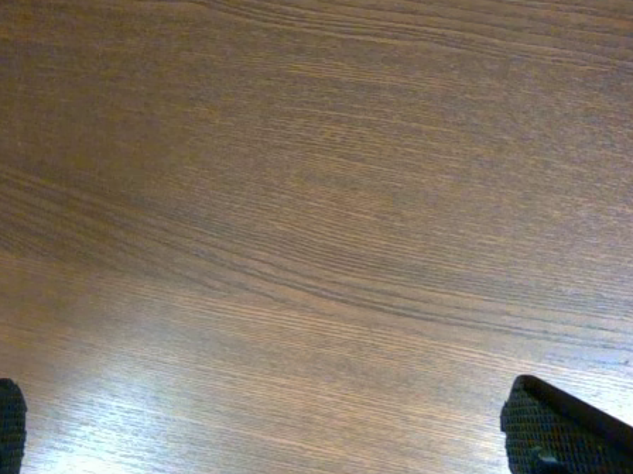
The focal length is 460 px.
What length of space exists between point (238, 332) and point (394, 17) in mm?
220

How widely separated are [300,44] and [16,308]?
0.888ft

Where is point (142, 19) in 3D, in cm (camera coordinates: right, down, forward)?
(-10.9, -13.7, 28.0)

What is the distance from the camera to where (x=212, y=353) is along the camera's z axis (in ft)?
1.024

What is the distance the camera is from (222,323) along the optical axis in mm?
308

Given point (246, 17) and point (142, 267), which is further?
point (142, 267)

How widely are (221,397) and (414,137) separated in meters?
0.217

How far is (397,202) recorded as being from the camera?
0.947 feet

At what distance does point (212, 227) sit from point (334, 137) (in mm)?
97

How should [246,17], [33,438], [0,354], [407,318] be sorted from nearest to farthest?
[33,438]
[246,17]
[407,318]
[0,354]

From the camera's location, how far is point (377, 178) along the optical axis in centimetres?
28.7

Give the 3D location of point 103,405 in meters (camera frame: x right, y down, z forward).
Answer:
(-0.157, 0.125, 0.324)

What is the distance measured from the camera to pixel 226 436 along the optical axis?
1.056 ft

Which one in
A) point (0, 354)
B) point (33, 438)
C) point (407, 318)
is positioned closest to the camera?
point (33, 438)

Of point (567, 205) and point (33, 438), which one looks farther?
point (567, 205)

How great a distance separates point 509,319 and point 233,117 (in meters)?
0.215

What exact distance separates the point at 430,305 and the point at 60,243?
0.833ft

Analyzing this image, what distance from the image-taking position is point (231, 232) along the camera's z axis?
298 millimetres

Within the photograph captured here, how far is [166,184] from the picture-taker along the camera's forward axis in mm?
295

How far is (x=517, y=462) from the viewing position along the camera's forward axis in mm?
81

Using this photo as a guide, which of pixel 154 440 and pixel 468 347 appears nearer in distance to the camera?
pixel 468 347

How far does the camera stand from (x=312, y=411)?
0.314 m

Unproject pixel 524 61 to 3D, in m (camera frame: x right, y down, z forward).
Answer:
(0.119, -0.101, 0.272)
